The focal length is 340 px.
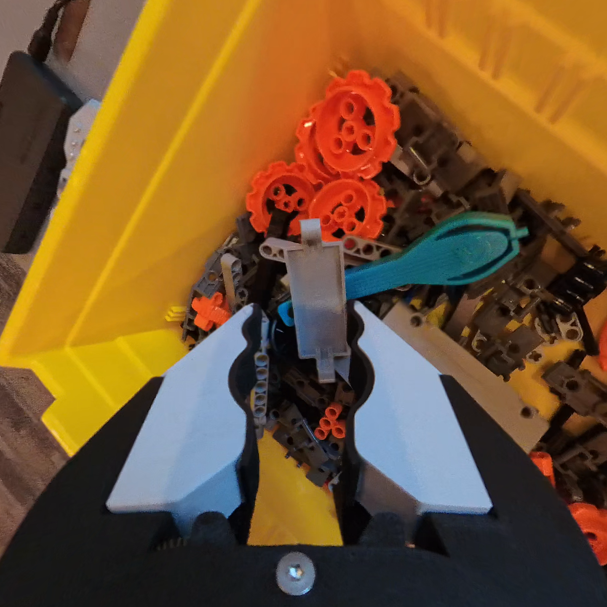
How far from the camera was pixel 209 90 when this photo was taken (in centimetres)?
12.9

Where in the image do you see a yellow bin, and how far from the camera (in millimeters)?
(208, 108), 133 millimeters

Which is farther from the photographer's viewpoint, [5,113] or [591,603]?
[5,113]

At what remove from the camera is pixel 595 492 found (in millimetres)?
140

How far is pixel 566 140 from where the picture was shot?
11.3 cm

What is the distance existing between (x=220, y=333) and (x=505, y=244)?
4.34 inches

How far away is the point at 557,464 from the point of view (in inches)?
5.79

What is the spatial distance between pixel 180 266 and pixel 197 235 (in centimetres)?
2.1

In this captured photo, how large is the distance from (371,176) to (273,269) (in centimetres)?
6.4

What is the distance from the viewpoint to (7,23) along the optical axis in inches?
10.71

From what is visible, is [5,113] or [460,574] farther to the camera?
[5,113]

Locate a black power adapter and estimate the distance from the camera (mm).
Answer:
(20, 151), 248 mm

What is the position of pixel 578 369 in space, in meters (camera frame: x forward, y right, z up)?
(0.151, 0.126, -0.031)

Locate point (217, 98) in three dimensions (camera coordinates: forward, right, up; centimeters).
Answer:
(13.3, -3.2, 7.4)

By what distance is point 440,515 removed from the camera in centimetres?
5.8

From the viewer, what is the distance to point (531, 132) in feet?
0.40

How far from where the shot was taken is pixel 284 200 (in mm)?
180

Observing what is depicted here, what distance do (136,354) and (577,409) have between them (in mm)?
221
